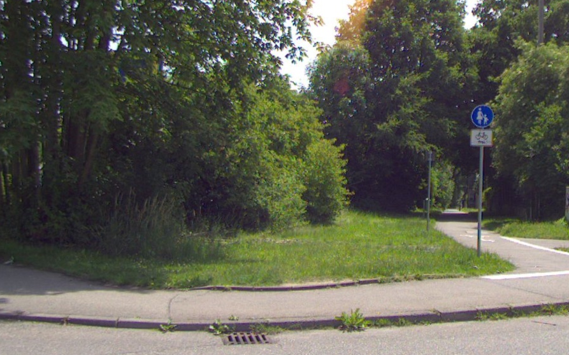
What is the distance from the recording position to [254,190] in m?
19.3

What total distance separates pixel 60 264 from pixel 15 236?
10.0 feet

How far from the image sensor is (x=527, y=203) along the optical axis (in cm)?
3091

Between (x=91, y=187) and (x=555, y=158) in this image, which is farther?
(x=555, y=158)

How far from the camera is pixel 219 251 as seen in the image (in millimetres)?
12351

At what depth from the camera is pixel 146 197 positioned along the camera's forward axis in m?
12.4

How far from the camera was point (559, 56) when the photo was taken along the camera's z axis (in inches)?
1120

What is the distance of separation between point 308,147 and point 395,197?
17.5m

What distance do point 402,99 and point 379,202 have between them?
24.9 ft

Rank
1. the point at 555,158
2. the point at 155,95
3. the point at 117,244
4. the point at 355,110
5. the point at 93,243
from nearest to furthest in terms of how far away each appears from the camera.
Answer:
1. the point at 117,244
2. the point at 93,243
3. the point at 155,95
4. the point at 555,158
5. the point at 355,110

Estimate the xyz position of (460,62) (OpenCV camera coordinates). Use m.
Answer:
(11.38, -7.14, 40.07)

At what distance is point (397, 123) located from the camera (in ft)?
116

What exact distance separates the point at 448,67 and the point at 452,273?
30.4 metres

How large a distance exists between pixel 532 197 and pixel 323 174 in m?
12.3

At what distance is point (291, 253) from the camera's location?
39.6 feet

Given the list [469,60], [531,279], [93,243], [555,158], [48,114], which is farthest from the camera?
[469,60]

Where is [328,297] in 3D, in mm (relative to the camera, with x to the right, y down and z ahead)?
(560, 1456, 7879)

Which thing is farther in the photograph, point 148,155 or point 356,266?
point 148,155

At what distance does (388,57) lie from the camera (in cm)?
3886

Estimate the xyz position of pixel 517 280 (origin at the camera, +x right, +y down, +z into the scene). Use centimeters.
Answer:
(346, 147, 915)

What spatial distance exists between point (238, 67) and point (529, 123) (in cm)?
1862

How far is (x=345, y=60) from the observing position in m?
36.4

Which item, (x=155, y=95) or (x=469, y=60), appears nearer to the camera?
(x=155, y=95)
